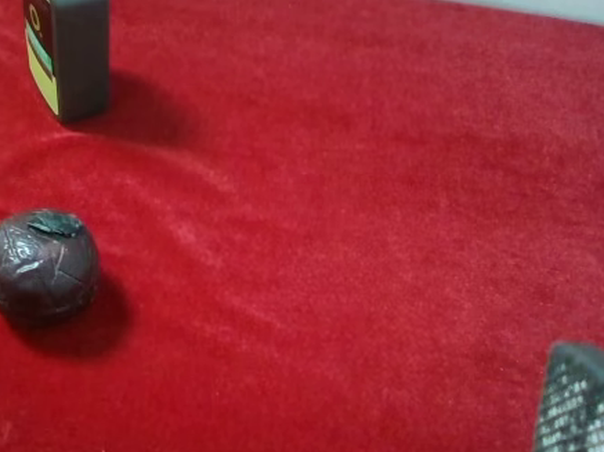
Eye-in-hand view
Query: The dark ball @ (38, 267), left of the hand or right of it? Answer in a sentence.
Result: For alignment with the dark ball @ (38, 267), the direction of travel is left.
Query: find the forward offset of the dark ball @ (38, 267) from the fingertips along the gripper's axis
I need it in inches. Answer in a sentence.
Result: The approach-axis offset between the TCP and the dark ball @ (38, 267) is 9.9 inches.
